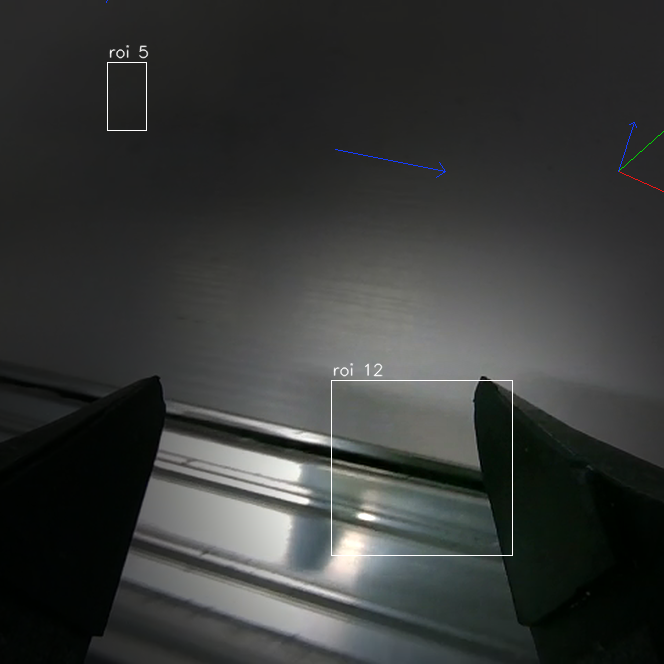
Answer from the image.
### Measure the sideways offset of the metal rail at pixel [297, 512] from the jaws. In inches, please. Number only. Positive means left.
0.3

